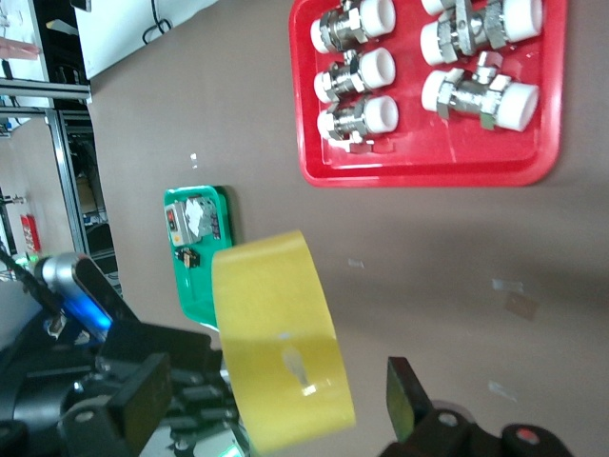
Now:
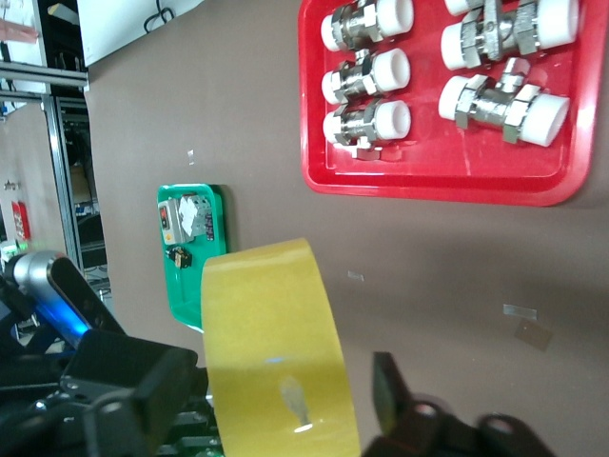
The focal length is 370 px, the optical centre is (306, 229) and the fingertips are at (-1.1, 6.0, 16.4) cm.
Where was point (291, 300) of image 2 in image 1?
[289, 283]
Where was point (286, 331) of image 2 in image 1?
[286, 310]
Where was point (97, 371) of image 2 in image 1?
[127, 354]
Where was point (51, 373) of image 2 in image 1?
[84, 358]
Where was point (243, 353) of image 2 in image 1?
[250, 328]
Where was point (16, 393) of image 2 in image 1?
[55, 376]
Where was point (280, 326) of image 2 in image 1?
[280, 305]
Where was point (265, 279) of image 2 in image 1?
[266, 267]
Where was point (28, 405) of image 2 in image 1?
[66, 386]
